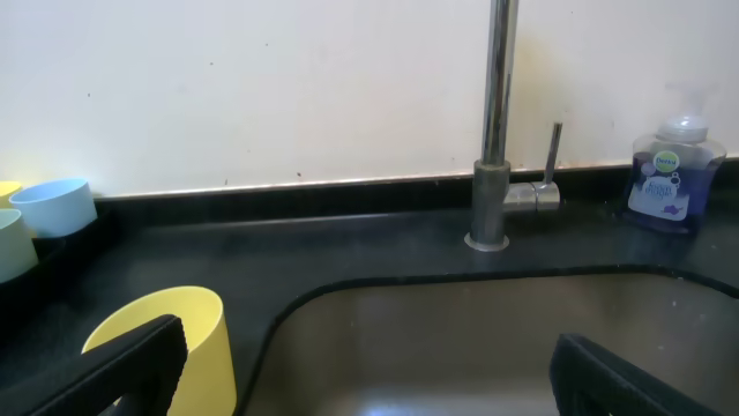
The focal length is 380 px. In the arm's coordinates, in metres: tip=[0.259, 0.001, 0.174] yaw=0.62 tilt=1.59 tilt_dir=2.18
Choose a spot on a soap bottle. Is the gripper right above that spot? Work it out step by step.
Soap bottle: at (677, 184)
Going straight down, the gripper lands: below the image
Error right in the image ≈ 0.311 m
Error up in the image ≈ 0.300 m
Image right, in the arm's axes = (cos(yaw), sin(yaw)) = (cos(0.62), sin(0.62)) = (0.814, 0.581)
Image up, in the arm's axes = (-sin(yaw), cos(yaw)) = (-0.581, 0.814)
Move = error right × image right + error up × image up = 0.311 × (0.814, 0.581) + 0.300 × (-0.581, 0.814) = (0.079, 0.425) m
New position = tip + move = (0.259, 0.001) + (0.079, 0.425) = (0.338, 0.426) m
Length of the move = √(0.079² + 0.425²) = 0.432 m
Lined up (within 0.02 m)? 0.432 ≥ 0.02, so no
